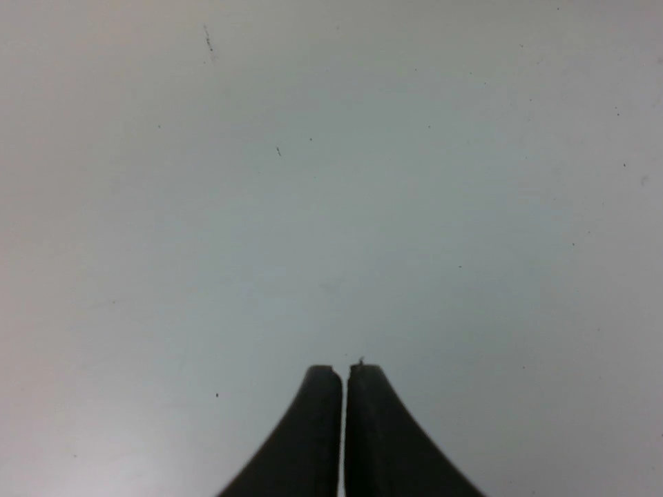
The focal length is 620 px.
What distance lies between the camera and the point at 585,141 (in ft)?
1.141

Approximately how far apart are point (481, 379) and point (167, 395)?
148 millimetres

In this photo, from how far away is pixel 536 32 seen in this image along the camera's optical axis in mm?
364

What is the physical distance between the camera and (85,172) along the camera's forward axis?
30.4 cm

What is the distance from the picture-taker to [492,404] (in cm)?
29.9

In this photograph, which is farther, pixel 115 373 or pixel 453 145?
pixel 453 145

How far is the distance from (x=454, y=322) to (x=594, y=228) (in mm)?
96

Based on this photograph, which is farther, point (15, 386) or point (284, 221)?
point (284, 221)

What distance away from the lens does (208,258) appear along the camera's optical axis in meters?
0.299

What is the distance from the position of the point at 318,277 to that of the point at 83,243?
0.111m

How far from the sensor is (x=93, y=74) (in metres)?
0.319

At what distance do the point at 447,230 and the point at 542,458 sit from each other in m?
0.119

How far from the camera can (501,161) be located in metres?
0.337

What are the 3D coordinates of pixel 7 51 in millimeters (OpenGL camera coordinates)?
(-163, 99, -317)

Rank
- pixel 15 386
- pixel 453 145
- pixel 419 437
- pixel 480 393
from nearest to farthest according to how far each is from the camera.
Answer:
pixel 419 437 → pixel 15 386 → pixel 480 393 → pixel 453 145

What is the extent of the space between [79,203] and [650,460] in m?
0.302

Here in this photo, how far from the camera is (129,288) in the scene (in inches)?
11.43

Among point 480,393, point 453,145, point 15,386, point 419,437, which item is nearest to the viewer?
point 419,437

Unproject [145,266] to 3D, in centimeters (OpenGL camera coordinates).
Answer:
(-8.8, -0.9, -29.4)

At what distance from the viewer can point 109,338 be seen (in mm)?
283

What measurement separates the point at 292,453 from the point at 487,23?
333mm

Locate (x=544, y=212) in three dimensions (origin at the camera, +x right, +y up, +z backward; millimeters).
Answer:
(113, 19, -332)
